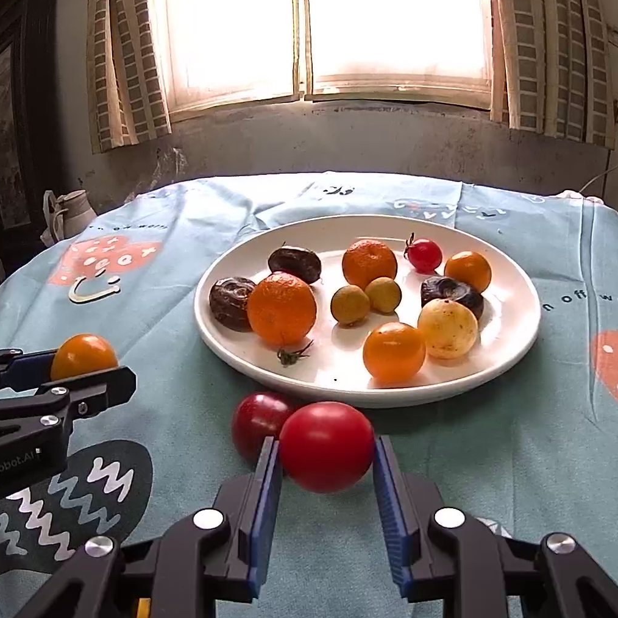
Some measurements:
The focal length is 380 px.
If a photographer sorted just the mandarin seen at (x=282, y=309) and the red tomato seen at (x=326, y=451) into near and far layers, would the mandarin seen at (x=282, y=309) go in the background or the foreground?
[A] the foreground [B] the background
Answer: [B]
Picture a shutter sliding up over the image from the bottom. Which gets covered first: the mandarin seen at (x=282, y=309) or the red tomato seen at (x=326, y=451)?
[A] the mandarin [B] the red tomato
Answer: [B]
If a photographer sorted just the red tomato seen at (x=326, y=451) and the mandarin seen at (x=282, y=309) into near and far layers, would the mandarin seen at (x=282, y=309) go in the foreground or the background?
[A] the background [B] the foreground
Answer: [A]
